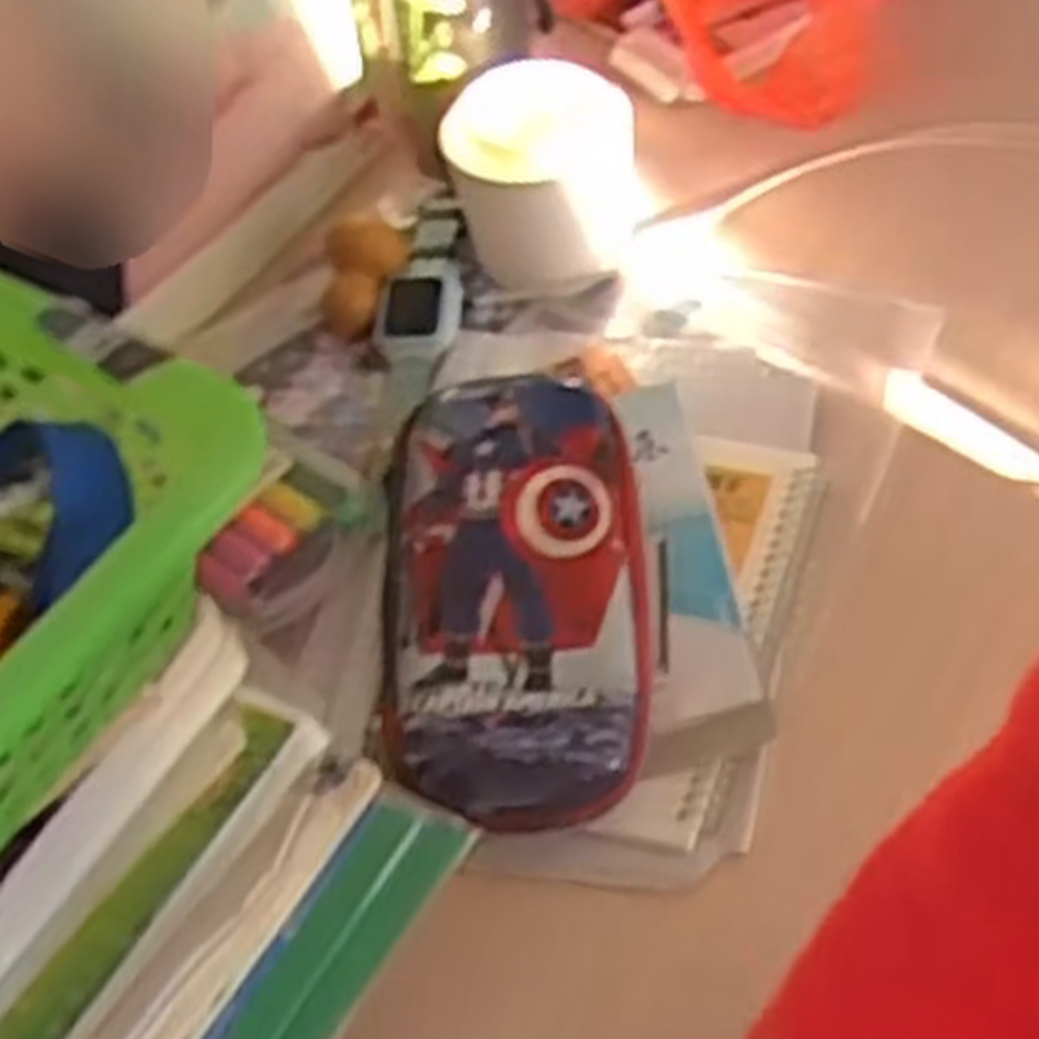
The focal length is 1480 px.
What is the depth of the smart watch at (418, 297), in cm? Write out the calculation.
Edges: (448, 198), (395, 422)
Actual span: about 12.1 cm
Apparent span = sqrt((448 - 395)^2 + (422 - 198)^2) = 230 px
Distance from the camera = focal length * actual span / apparent span = 1480 * 12.1 / 230 = 77.9 cm
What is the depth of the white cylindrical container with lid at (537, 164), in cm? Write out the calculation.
Edges: (537, 57), (537, 299)
Actual span: about 12.5 cm
Apparent span = 299 - 57 = 242 px
Distance from the camera = focal length * actual span / apparent span = 1480 * 12.5 / 242 = 76.4 cm
